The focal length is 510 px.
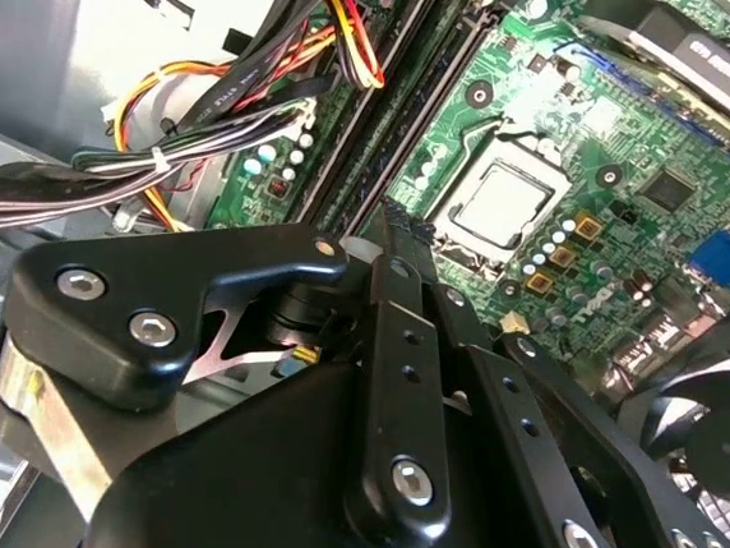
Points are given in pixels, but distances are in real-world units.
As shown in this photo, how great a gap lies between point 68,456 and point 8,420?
20 mm

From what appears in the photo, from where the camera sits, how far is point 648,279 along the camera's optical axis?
25.9 cm

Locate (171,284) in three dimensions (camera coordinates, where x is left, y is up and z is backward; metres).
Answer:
(0.031, -0.002, -0.081)

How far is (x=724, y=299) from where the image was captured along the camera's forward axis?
0.239m

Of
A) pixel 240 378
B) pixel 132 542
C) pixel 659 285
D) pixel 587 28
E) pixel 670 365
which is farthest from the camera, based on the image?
pixel 240 378

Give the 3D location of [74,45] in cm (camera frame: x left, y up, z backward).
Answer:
(12.9, 10.2, -22.1)

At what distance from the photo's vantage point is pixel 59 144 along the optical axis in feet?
0.807

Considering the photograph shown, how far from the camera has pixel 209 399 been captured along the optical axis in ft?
1.026

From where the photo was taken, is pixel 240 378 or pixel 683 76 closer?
pixel 683 76

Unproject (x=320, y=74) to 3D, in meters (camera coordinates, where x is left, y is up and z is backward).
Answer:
(0.016, 0.073, -0.184)

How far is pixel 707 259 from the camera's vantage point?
0.248 m

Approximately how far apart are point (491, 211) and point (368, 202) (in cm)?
5.8

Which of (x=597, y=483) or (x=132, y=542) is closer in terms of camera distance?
(x=132, y=542)

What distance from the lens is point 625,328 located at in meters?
0.284

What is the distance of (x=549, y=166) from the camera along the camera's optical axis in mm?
227

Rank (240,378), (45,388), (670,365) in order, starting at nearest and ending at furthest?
(45,388)
(670,365)
(240,378)

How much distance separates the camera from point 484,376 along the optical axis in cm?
9.2

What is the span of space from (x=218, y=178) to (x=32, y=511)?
16.5 cm

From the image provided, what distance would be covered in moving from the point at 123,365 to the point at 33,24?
0.733 feet

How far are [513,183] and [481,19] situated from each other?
0.077 meters

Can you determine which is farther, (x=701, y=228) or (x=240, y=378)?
(x=240, y=378)

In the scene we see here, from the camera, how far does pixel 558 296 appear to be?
27.2cm

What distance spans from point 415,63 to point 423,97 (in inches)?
0.54
